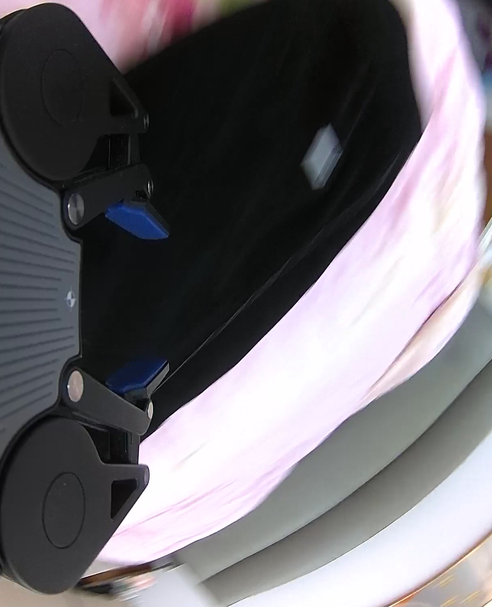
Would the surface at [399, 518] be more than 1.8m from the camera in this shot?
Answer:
Nope
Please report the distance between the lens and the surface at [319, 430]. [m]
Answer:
0.86m
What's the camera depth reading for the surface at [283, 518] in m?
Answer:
1.06m
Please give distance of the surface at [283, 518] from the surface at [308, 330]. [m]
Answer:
1.06m
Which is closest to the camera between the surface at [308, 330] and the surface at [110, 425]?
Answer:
The surface at [110, 425]
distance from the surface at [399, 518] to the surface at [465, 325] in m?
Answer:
0.94m
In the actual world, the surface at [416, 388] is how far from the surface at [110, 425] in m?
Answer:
1.30m
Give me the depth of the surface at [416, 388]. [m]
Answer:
1.08m
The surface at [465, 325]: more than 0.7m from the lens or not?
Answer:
Yep
